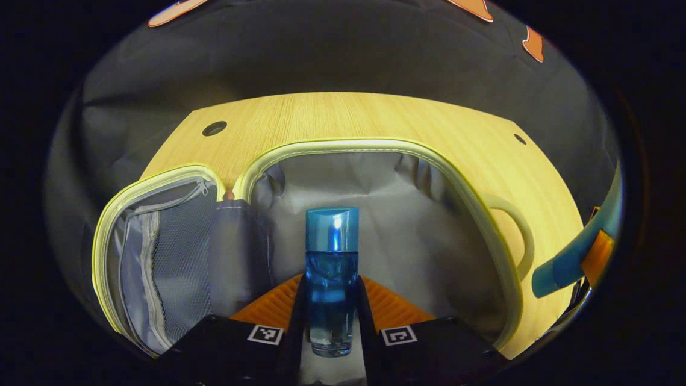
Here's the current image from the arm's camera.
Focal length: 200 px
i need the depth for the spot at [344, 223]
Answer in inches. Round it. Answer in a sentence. The spot at [344, 223] is at a depth of 5 in.
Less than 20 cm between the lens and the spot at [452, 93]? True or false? False.
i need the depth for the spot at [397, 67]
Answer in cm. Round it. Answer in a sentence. From the viewpoint of this photo, the spot at [397, 67] is 33 cm away.
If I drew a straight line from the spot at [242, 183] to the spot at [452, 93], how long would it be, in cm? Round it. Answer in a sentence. The Euclidean distance from the spot at [242, 183] to the spot at [452, 93] measures 56 cm.
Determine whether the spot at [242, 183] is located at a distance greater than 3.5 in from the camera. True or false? True.
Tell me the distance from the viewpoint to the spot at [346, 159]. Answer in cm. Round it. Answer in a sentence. The depth of the spot at [346, 159] is 19 cm.
